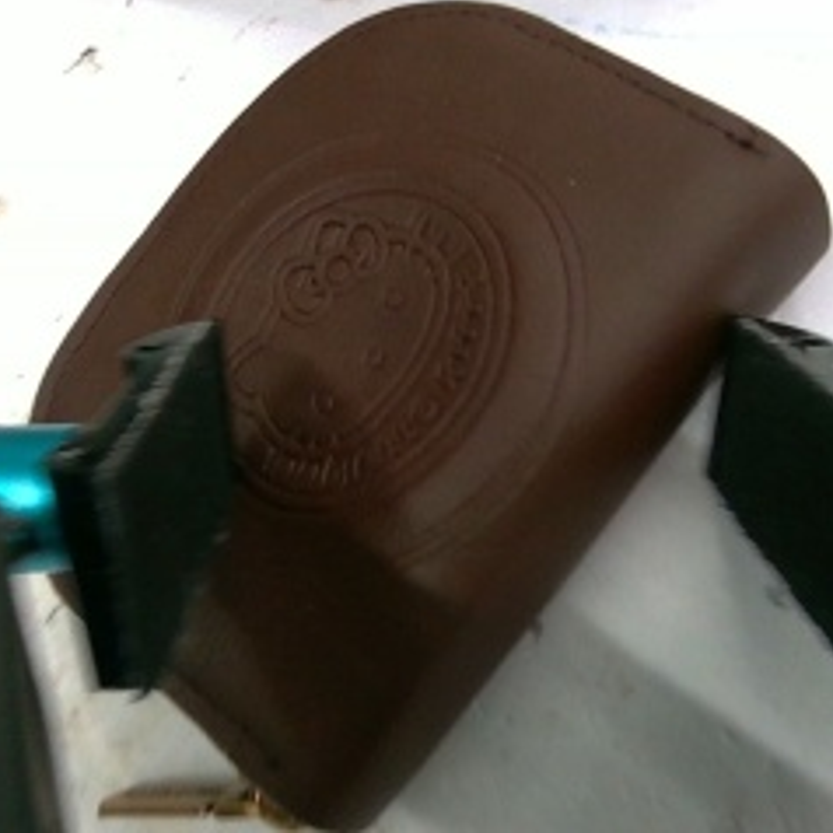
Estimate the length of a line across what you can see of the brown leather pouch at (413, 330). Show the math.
True size ≈ 9.2 cm
Opposite edges: (200, 602), (623, 63)
Apparent size = √((623 − 200)² + (602 − 63)²) = 685 px
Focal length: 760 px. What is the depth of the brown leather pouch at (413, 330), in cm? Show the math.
Distance = focal length × true size ÷ apparent size = 760 × 9.2 ÷ 685 = 10.2 cm
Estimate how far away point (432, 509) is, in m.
0.090
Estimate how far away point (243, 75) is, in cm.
17.9
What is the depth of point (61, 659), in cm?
12.2
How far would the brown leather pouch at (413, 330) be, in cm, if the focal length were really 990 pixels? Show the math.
Distance = focal length × true size ÷ apparent size = 990 × 9.2 ÷ 685 = 13.3 cm
